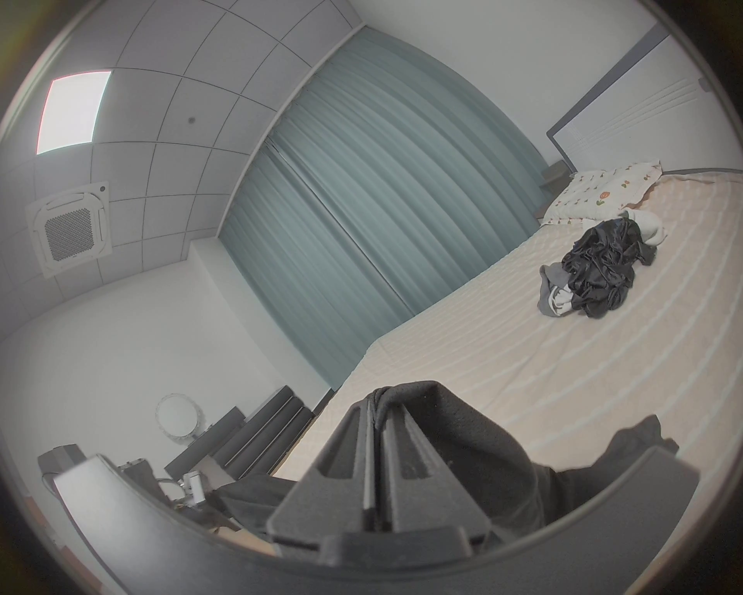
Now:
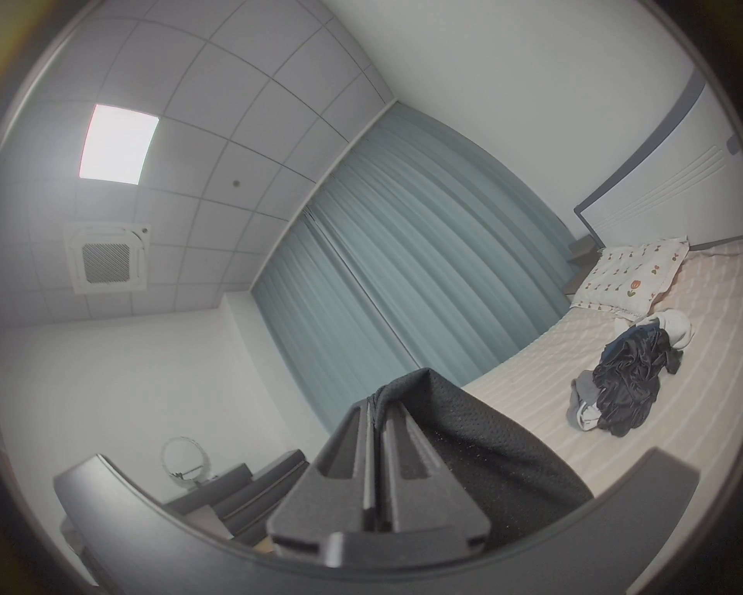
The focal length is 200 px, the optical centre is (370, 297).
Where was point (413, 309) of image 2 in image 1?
[384, 231]
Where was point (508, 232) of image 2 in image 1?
[479, 153]
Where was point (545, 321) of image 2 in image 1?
[514, 241]
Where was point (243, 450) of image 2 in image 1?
[234, 395]
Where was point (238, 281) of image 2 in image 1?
[204, 227]
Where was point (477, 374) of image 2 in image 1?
[448, 291]
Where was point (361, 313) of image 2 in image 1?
[332, 240]
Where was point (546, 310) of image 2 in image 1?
[516, 230]
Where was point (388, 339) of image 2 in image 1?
[360, 263]
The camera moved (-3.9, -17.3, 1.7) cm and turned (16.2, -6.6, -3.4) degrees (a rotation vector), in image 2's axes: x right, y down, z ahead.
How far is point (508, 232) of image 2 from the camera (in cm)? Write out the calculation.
In image 1: (479, 153)
Lens distortion: too large to triangulate
Depth ≈ 135.2 cm
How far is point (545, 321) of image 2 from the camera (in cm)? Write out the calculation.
In image 1: (514, 241)
Lens distortion: too large to triangulate
Depth ≈ 123.8 cm
